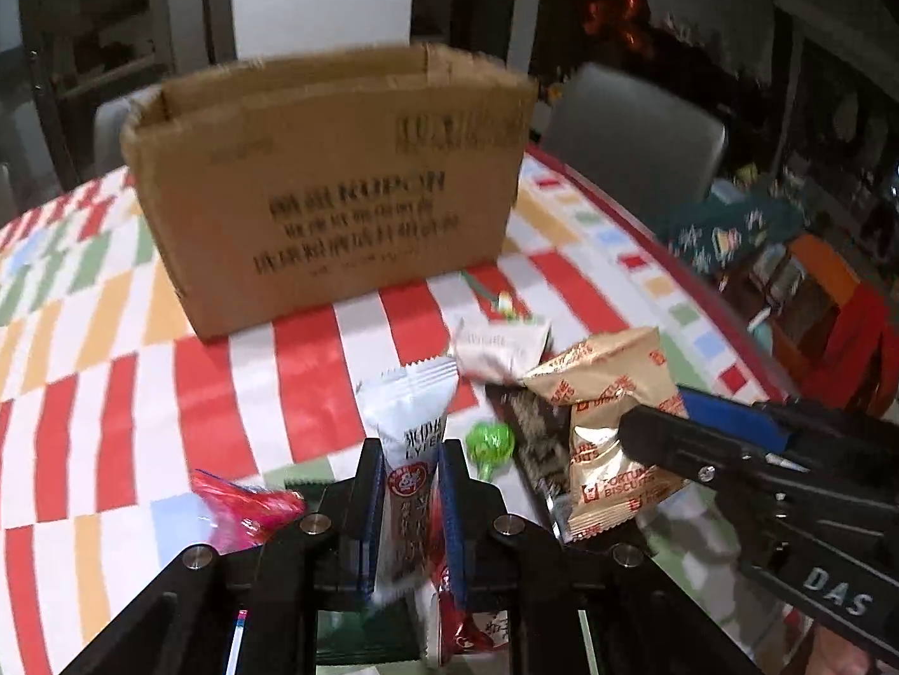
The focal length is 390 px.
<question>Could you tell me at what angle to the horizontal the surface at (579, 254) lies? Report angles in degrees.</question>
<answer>0 degrees</answer>
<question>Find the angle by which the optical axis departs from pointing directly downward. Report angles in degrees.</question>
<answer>41 degrees</answer>
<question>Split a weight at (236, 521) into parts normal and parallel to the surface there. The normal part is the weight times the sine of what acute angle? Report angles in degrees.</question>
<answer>67 degrees</answer>
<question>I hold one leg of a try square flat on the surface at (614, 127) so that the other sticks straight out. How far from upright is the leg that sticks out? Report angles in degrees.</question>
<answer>70 degrees</answer>
